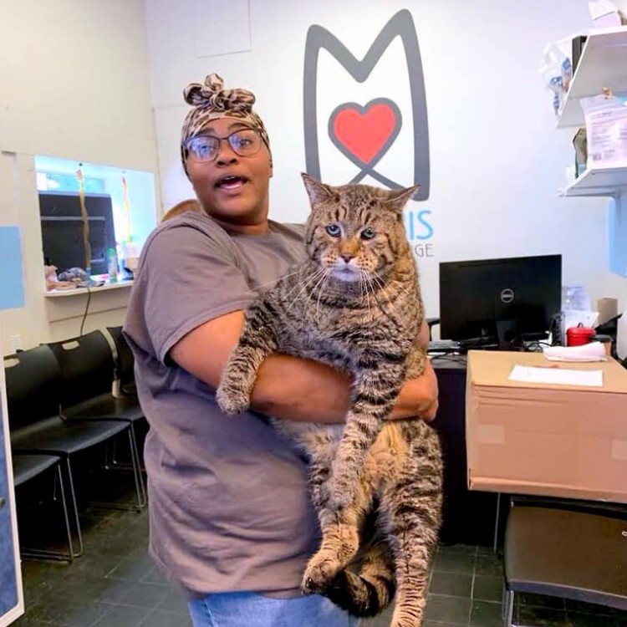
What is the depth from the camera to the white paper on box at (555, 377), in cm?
197.4
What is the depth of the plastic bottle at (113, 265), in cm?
418.0
